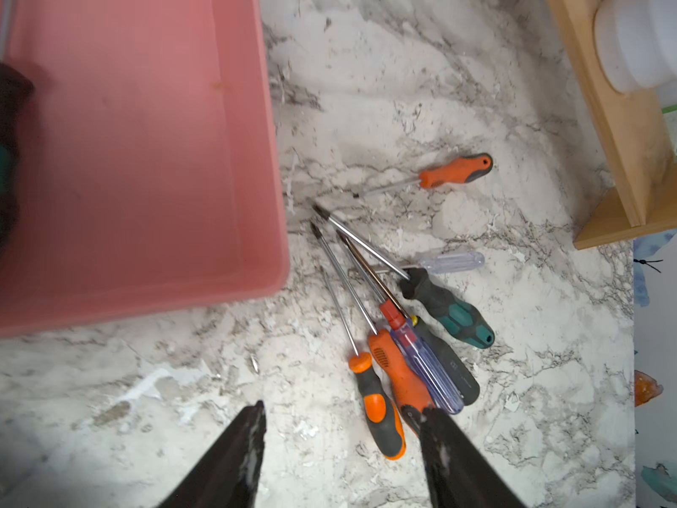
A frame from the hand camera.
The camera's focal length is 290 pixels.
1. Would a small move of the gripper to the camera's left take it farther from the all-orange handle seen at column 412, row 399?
yes
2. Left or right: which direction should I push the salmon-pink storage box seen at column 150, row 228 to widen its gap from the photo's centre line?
left
